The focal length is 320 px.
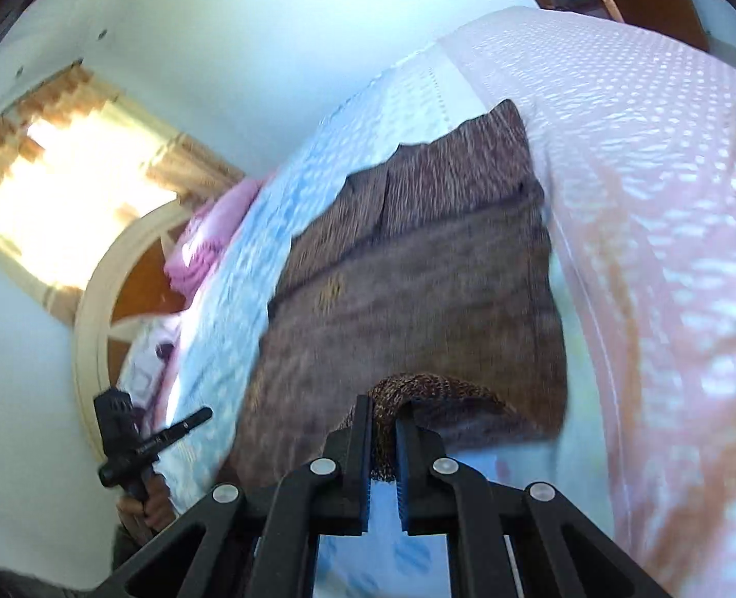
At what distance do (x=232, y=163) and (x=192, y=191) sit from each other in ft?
1.757

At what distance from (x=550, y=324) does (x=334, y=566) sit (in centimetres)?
24.6

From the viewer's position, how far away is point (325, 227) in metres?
0.496

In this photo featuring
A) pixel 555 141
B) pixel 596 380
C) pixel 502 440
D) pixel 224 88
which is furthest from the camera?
pixel 224 88

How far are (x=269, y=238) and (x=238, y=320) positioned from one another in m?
0.249

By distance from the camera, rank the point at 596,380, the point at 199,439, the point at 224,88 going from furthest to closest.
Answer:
the point at 224,88 > the point at 199,439 > the point at 596,380

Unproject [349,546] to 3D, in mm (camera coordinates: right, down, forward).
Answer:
(-16, 193, 191)

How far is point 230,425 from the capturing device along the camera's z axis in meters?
0.418

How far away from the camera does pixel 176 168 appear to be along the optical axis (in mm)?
1563

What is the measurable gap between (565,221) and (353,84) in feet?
7.430

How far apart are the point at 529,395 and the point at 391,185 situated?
13.26 inches

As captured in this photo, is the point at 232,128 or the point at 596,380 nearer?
the point at 596,380

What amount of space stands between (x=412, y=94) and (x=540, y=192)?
55.8cm

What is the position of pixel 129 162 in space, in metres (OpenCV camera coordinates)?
(-1.397, -0.835, 1.332)

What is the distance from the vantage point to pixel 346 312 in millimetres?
332

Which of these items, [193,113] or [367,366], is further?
[193,113]

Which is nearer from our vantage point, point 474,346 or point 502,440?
point 502,440

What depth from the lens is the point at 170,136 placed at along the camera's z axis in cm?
160.6

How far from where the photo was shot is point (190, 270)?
132.2 cm

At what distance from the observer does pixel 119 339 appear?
1.136m

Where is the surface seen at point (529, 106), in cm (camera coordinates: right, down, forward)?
(19.5, -24.3, 30.0)

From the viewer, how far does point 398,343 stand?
25.7 cm

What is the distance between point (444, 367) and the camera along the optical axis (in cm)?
21.3
